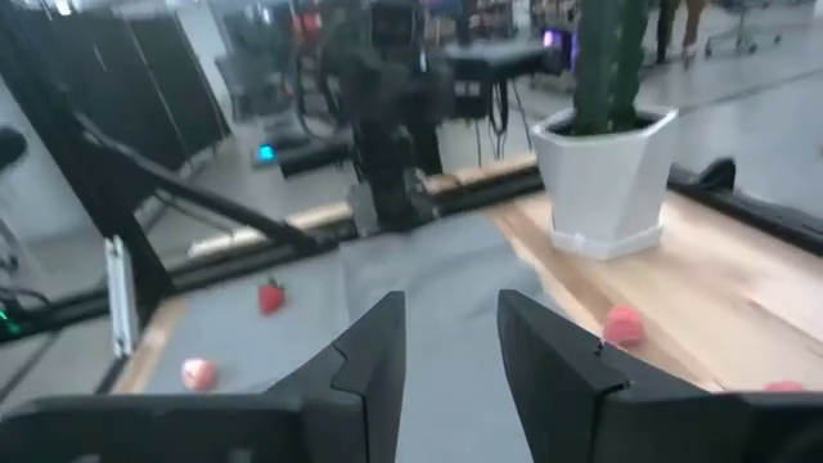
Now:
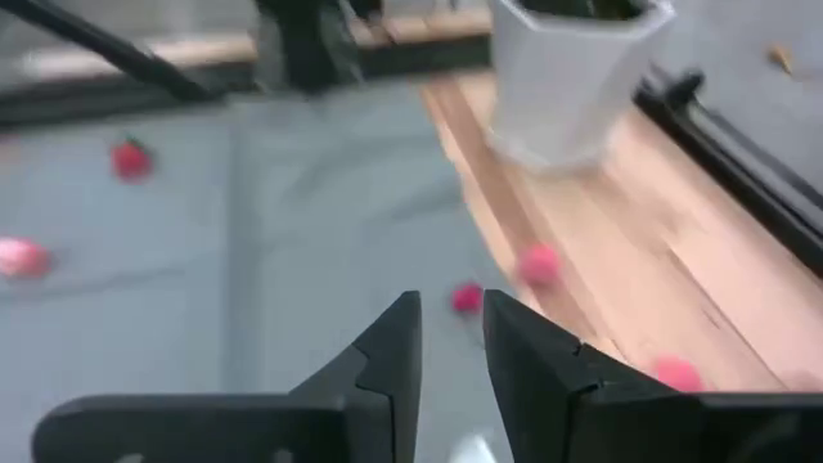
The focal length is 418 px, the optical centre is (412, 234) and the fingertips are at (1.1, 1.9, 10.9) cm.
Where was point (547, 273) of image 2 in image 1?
[632, 330]
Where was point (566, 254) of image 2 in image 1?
[646, 315]
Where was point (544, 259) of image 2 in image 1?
[626, 318]
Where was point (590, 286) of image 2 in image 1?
[678, 338]
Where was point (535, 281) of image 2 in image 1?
[624, 341]
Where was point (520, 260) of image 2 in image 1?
[605, 325]
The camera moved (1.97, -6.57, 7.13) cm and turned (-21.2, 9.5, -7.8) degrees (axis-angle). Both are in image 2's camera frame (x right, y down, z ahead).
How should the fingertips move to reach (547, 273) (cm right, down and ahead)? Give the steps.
Match in image 1: (632, 330)
Lens distortion: small
Corrected for the turn = (632, 330) rotated by (21.2, -9.5, 7.8) degrees = (542, 194)
Parallax in y = 194 − 273 = -79 px
Pixels from centre = 194 − 234 = -40 px
Depth = (focal length × move down − pixels from centre × move ahead) / parallax = (418 × (-6.57) − (-40) × 7.13) / (-79) = (-2746.26 − (-285.2)) / (-79) = -2461.06 / (-79) = 31.2 cm
Right of the camera = (x − centre x) × depth / focal length = (547 − 412) × 31.2 / 418 = 10.1 cm
Down from the camera = (y − centre y) × depth / focal length = (273 − 234) × 31.2 / 418 = 2.9 cm
From the fingertips = (right, down, depth) − fingertips = (10.1, 2.9, 31.2) − (1.1, 1.9, 10.9) = (9.0, 1.0, 20.3) cm
Between the fingers? no
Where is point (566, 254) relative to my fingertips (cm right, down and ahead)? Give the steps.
Match in image 1: (646, 315)
Lens distortion: small
Corrected for the turn = (646, 315) rotated by (21.2, -9.5, 7.8) degrees = (558, 183)
Parallax in y = 183 − 254 = -71 px
Pixels from centre = 183 − 234 = -51 px
Depth = (focal length × move down − pixels from centre × move ahead) / parallax = (418 × (-6.57) − (-51) × 7.13) / (-71) = (-2746.26 − (-363.63)) / (-71) = -2382.63 / (-71) = 33.6 cm
Right of the camera = (x − centre x) × depth / focal length = (566 − 412) × 33.6 / 418 = 12.4 cm
Down from the camera = (y − centre y) × depth / focal length = (254 − 234) × 33.6 / 418 = 1.6 cm
From the fingertips = (right, down, depth) − fingertips = (12.4, 1.6, 33.6) − (1.1, 1.9, 10.9) = (11.3, -0.3, 22.7) cm
Between the fingers? no
